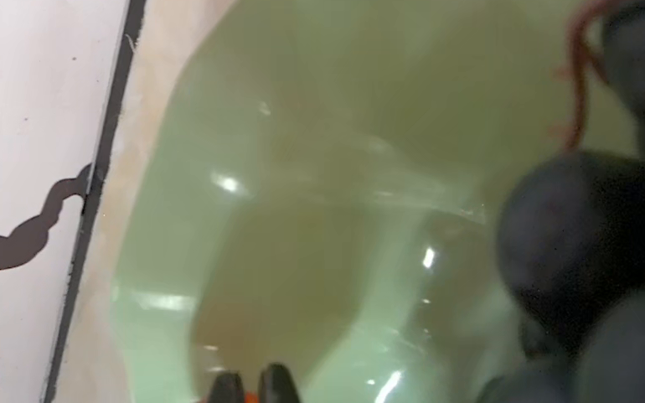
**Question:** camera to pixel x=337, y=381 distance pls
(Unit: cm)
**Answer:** 15.7 cm

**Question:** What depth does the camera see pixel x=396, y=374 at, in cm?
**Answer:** 15.6 cm

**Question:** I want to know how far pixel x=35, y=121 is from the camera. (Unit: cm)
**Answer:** 28.3 cm

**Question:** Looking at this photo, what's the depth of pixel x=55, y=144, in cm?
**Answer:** 30.0 cm

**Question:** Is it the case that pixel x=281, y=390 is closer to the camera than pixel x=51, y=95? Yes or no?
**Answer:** yes

